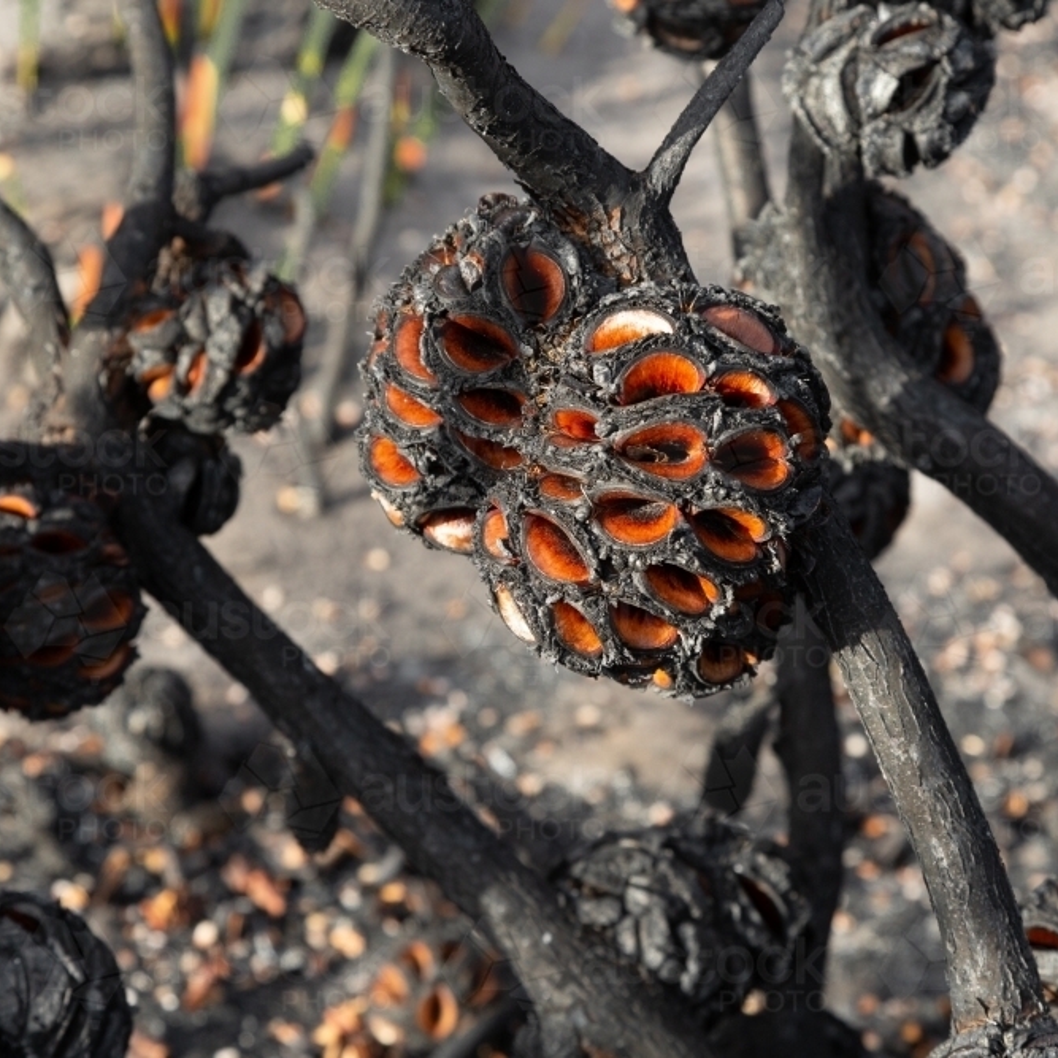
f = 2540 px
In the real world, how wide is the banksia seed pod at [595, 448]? Side to side, the width of the banksia seed pod at [595, 448] is about 86 mm.
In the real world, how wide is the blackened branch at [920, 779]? Side to side, the width of the blackened branch at [920, 779] is about 14 mm.
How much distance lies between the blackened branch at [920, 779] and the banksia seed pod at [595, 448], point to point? Straight-line distance, the blackened branch at [920, 779] to the banksia seed pod at [595, 448]: 92 mm.
